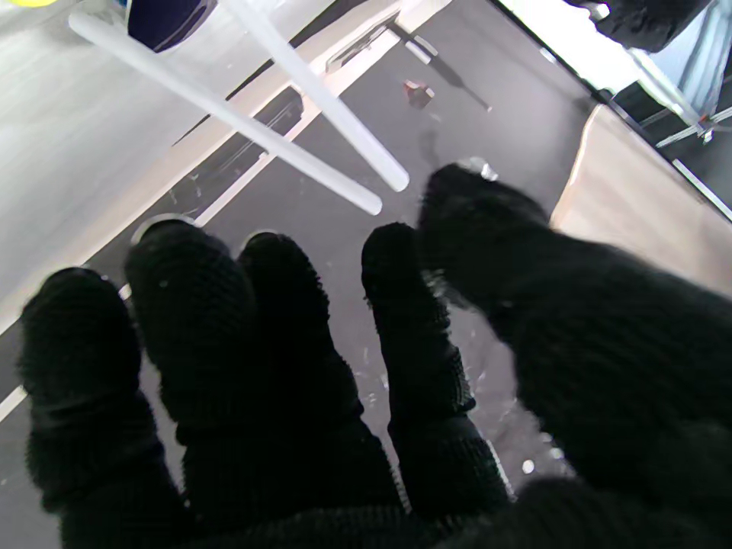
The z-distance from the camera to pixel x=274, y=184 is 57.8 centimeters.
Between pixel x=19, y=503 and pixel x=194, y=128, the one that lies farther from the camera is pixel x=194, y=128.
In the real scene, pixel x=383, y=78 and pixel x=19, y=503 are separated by 74.9 centimeters, point to point.
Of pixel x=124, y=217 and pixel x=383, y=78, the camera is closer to pixel x=124, y=217.
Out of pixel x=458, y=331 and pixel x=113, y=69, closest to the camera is pixel x=113, y=69.
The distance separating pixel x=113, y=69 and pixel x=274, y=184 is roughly 28.4 centimeters.
